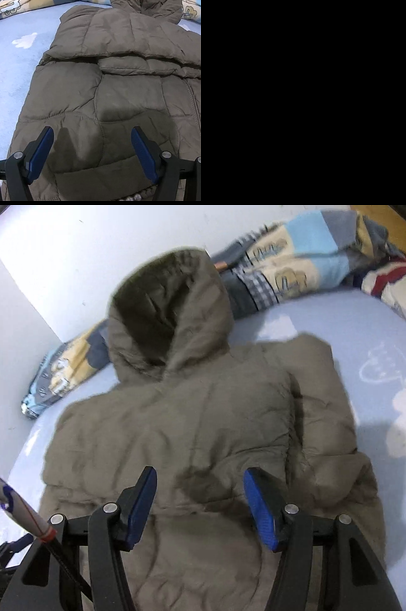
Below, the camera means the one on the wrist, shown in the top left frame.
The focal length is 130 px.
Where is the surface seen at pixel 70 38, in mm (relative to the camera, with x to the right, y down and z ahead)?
(-44, -92, 177)

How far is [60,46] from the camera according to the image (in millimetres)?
176

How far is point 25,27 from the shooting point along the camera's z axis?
334 millimetres

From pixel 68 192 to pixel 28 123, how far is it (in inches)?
3.63

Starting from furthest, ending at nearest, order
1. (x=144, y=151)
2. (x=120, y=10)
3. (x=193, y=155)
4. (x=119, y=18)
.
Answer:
(x=120, y=10) > (x=119, y=18) > (x=193, y=155) > (x=144, y=151)

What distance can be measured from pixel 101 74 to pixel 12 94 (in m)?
0.16

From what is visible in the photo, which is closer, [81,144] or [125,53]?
[81,144]

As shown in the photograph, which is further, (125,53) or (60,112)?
(125,53)

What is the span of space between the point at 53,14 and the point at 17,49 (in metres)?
0.23

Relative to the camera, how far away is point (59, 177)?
11.8 centimetres

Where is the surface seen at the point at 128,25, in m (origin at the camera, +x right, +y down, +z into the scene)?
(0.049, -0.121, 0.186)

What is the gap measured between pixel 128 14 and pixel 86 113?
0.21 meters

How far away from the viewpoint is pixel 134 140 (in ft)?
0.35

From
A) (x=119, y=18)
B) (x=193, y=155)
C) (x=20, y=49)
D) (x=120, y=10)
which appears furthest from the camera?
(x=20, y=49)

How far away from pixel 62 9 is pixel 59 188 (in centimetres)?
57.3

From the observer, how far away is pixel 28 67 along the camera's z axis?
23.2 centimetres

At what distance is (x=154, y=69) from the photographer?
0.588 feet

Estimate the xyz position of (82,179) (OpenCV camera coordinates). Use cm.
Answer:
(-1.7, 8.4, 12.0)

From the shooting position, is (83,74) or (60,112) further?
(83,74)

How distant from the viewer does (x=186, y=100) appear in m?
0.17

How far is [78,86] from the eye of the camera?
0.17 meters

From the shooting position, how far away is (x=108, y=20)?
0.648 ft
